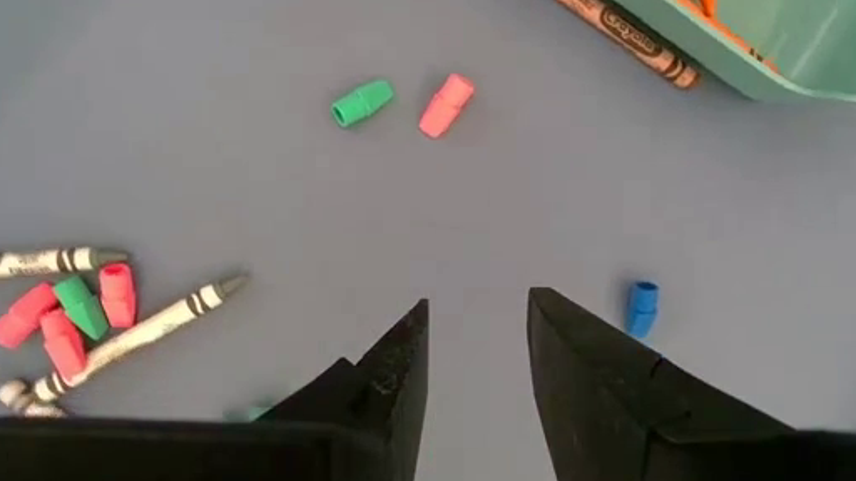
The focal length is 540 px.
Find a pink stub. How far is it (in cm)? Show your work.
Pixel: (452, 97)
Edges: (426, 132), (464, 79)
Span in pixels = √((464 - 426)² + (132 - 79)²) = 65 px
Physical span ≈ 2.5 cm
Depth = focal length · physical span / span in pixels = 540 · 2.5 / 65 = 20.8 cm
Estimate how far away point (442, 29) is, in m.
0.214
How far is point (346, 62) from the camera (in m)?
0.212
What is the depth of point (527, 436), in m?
0.230
